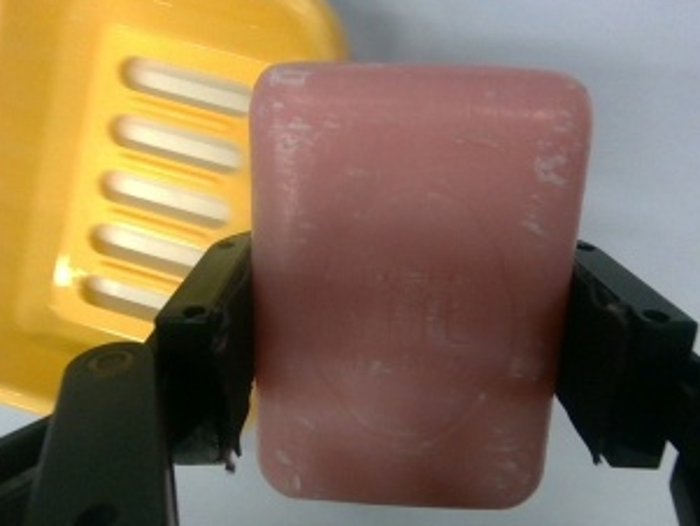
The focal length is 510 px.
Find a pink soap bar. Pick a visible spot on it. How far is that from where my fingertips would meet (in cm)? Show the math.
Where the fingertips would meet: at (388, 275), depth ≈ 11.2 cm
Pink soap bar: at (419, 159), depth ≈ 6.6 cm
Ahead = object depth - fingertip depth = 6.6 - 11.2 = -4.6 cm
Right of the fingertips ≈ 0.0 cm
Down from the fingertips ≈ -1.8 cm
Distance = sqrt(ahead^2 + right^2 + down^2) = sqrt((-4.6)^2 + 0.0^2 + (-1.8)^2) = 4.9 cm
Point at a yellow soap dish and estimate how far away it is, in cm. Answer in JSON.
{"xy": [124, 54], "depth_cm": 14.8}
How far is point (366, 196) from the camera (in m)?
0.067
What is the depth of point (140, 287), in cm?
15.9
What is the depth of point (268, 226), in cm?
7.1
